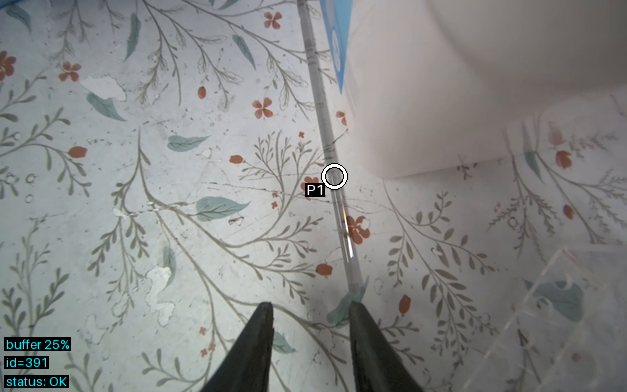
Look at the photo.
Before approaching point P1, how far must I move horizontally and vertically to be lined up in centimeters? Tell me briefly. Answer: 1.6 cm right and 3.3 cm up in the tool frame.
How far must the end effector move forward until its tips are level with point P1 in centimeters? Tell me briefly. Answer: 6.4 cm in the pointing direction.
